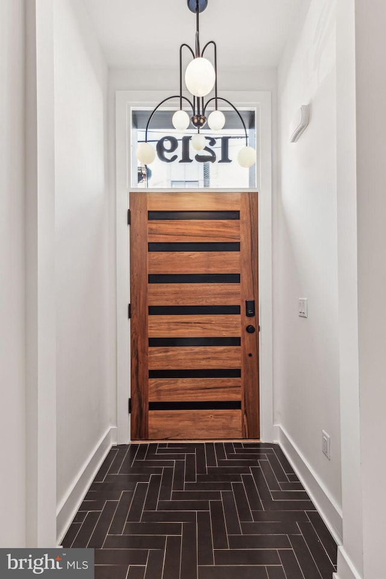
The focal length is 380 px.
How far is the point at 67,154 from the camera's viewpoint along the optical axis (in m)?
2.11

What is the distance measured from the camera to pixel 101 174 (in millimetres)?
2936

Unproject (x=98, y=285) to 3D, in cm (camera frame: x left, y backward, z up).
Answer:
(71, -282, 3)

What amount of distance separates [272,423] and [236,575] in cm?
161

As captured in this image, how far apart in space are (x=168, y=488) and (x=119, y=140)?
8.76ft

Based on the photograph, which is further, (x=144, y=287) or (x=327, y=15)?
(x=144, y=287)

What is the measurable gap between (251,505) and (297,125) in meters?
2.35

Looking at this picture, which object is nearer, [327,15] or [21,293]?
[21,293]

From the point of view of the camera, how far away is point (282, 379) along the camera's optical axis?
3062 mm

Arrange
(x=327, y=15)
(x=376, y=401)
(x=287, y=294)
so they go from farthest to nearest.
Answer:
1. (x=287, y=294)
2. (x=327, y=15)
3. (x=376, y=401)

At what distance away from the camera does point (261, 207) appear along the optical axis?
3.18m

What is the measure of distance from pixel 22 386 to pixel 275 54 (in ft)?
10.2

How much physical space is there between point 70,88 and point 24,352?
1.65 m

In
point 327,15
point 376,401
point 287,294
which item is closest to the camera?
point 376,401

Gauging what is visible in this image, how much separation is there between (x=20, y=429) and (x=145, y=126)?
2.79m

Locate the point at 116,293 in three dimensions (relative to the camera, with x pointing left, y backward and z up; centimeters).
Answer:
(65, -316, -3)

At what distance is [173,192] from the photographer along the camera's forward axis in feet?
10.4

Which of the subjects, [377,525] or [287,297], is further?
[287,297]

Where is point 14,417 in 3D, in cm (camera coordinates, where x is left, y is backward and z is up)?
(56, -117, -40)

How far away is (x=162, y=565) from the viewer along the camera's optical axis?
5.48 ft

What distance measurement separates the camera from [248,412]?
10.4 ft

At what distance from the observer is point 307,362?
2398 mm

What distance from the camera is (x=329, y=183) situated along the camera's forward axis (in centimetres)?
201
